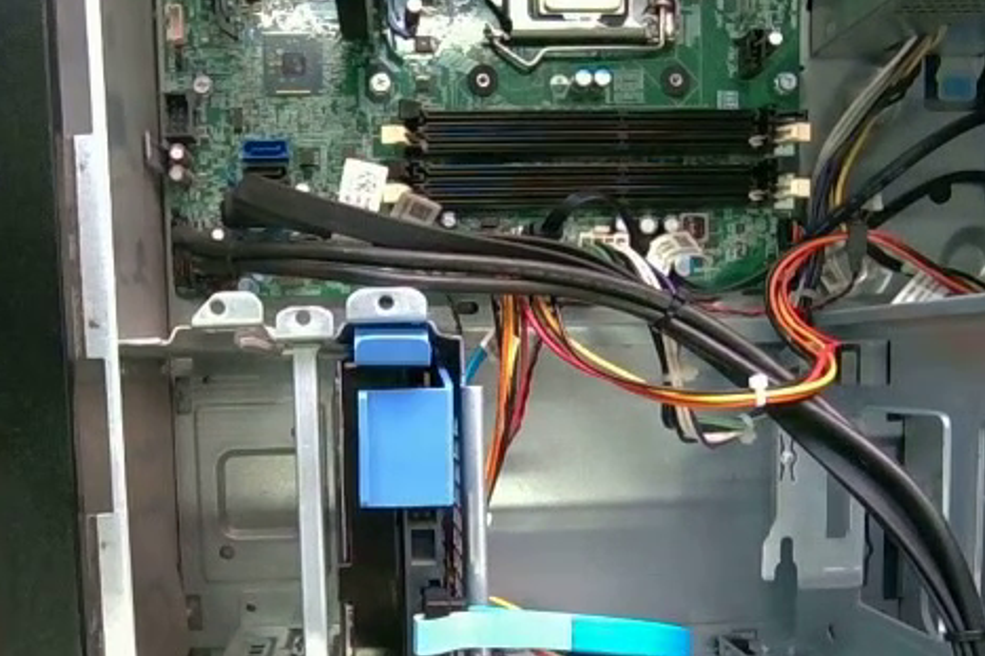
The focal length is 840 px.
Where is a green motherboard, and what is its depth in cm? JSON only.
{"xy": [258, 60], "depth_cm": 31.2}
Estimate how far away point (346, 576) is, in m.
0.190
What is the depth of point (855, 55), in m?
0.331
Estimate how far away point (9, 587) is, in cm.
16.5
